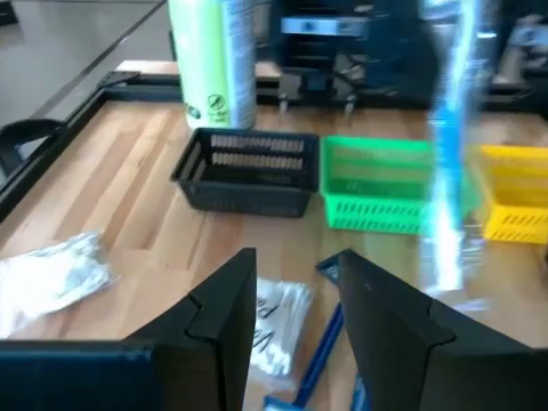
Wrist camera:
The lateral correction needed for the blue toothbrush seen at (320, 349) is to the right.
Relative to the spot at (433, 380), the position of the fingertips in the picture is higher.
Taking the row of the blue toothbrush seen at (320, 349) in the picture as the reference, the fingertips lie above it.
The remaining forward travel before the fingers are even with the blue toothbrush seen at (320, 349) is 5.9 in.
